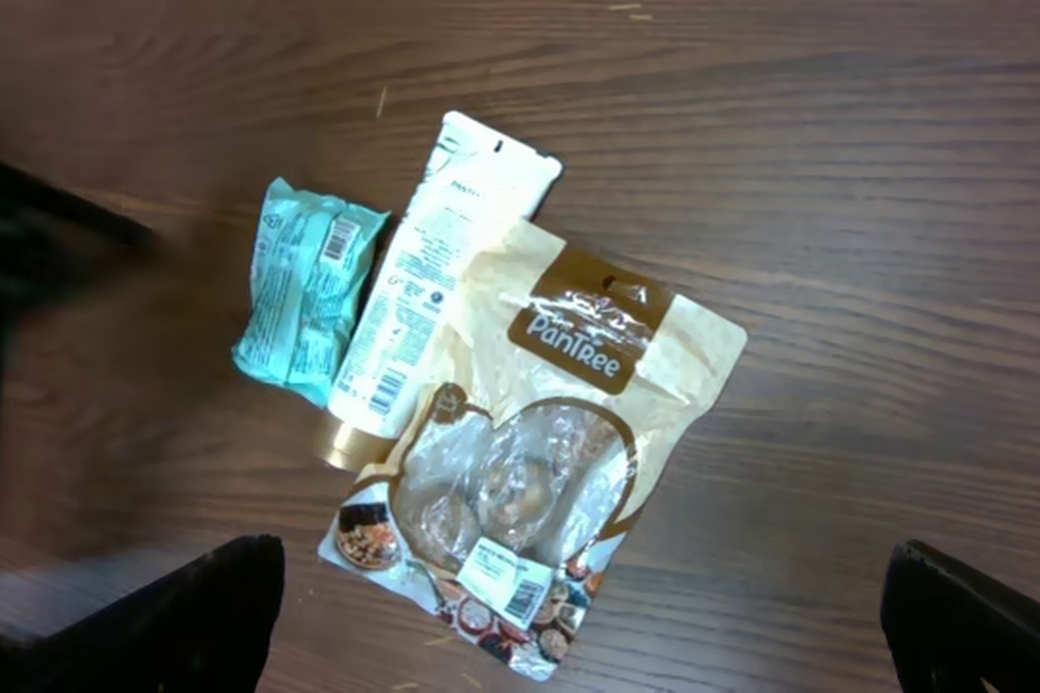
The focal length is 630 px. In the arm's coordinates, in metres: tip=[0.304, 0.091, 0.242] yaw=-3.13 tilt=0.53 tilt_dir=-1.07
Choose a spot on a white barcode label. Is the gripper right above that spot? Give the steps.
White barcode label: at (501, 574)
Where the gripper would land: (707, 425)
Offset right in the picture ≈ -0.108 m
Offset up in the picture ≈ -0.082 m
Picture right, in the arm's axes = (cos(yaw), sin(yaw)) = (cos(-3.13), sin(-3.13)) = (-1.000, -0.012)
Picture up, in the arm's axes = (-sin(yaw), cos(yaw)) = (0.012, -1.000)
Move = offset right × picture right + offset up × picture up = -0.108 × (-1.000, -0.012) + (-0.082) × (0.012, -1.000) = (0.107, 0.083) m
Goal = tip + move = (0.304, 0.091) + (0.107, 0.083) = (0.411, 0.174) m
Distance to move = √(0.107² + 0.083²) = 0.135 m
Lined up (within 0.02 m)? 0.135 ≥ 0.02, so no
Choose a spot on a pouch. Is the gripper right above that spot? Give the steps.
Pouch: at (544, 453)
Where the gripper would land: (707, 425)
Offset right in the picture ≈ -0.085 m
Offset up in the picture ≈ -0.015 m
Picture right, in the arm's axes = (cos(yaw), sin(yaw)) = (cos(-3.13), sin(-3.13)) = (-1.000, -0.012)
Picture up, in the arm's axes = (-sin(yaw), cos(yaw)) = (0.012, -1.000)
Move = offset right × picture right + offset up × picture up = -0.085 × (-1.000, -0.012) + (-0.015) × (0.012, -1.000) = (0.085, 0.016) m
Goal = tip + move = (0.304, 0.091) + (0.085, 0.016) = (0.389, 0.107) m
Distance to move = √(0.085² + 0.016²) = 0.086 m
Lined up (within 0.02 m)? 0.086 ≥ 0.02, so no
